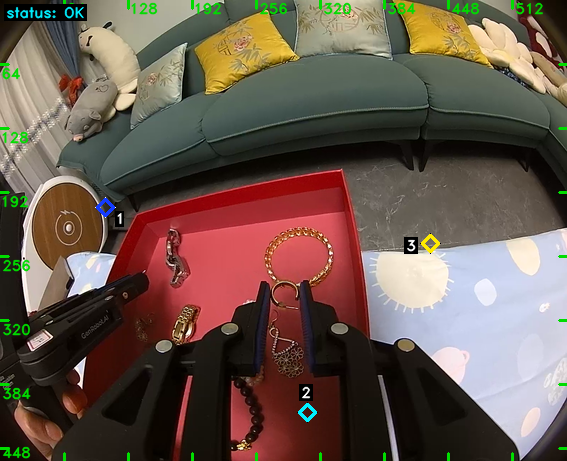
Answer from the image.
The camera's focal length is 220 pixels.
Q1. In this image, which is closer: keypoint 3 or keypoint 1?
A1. keypoint 3

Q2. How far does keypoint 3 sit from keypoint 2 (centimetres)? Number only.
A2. 59.8

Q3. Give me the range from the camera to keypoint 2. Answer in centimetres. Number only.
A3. 10.6

